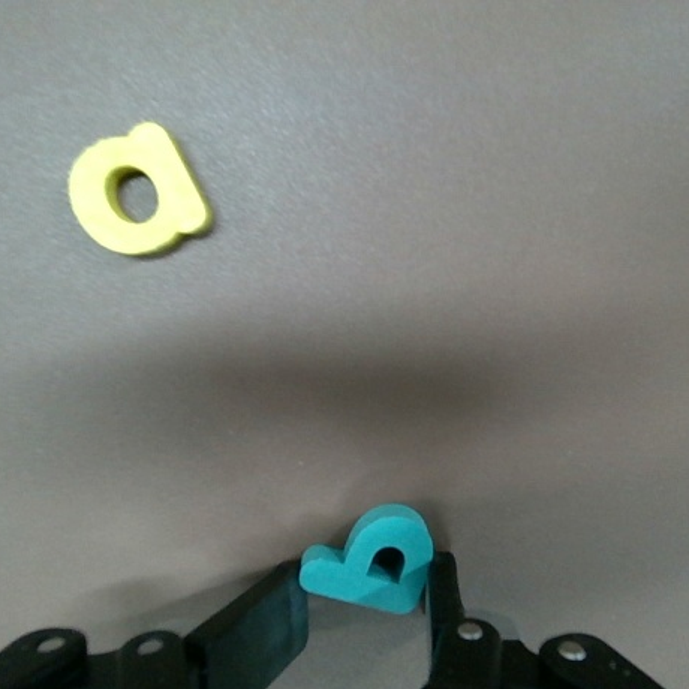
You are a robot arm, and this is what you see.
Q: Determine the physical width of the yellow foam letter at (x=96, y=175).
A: Approximately 26mm.
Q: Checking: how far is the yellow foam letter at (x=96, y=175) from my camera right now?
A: 122mm or so.
